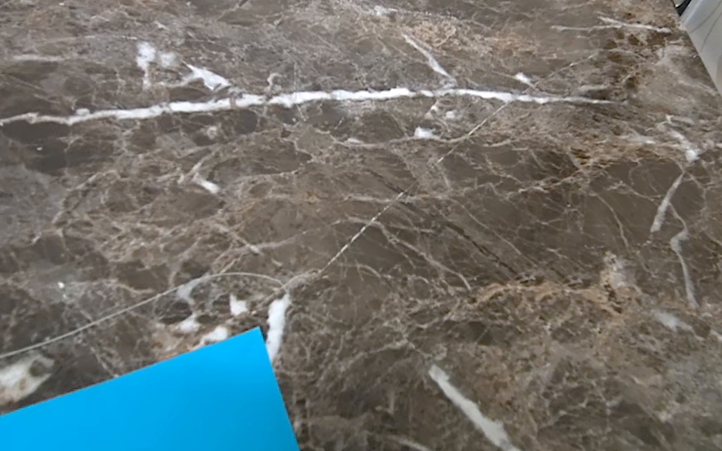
Query: how much further is the spot at <468, 173> than the spot at <19, 172> from the cam
Give it in inches.
Result: 1.6 inches
Query: Quick one: depth of the spot at <407, 323>? Give it in inches.
Result: 7.7 inches
Query: From this vantage point, how far off is the spot at <466, 243>? Give it in inches.
Result: 8.7 inches
Query: which of the spot at <688, 280> and the spot at <31, 396> does the camera see from farther away
Result: the spot at <688, 280>
